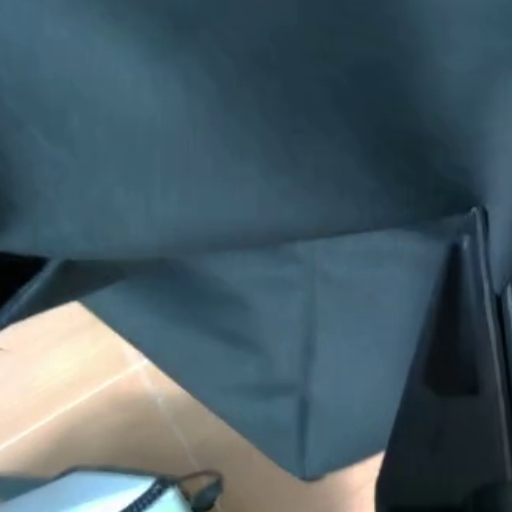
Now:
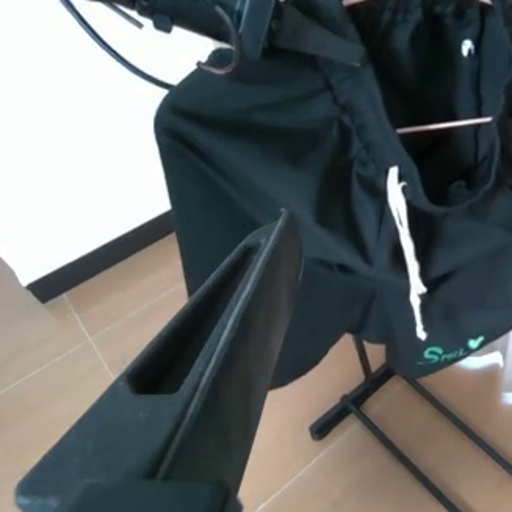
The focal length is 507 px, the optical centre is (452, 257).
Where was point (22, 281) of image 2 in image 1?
out of view
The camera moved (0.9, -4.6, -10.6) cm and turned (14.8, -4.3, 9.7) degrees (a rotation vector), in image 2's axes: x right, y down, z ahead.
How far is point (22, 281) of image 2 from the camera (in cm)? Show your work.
Same point in image 1: out of view, so can't triangulate
Depth ≈ 164.1 cm
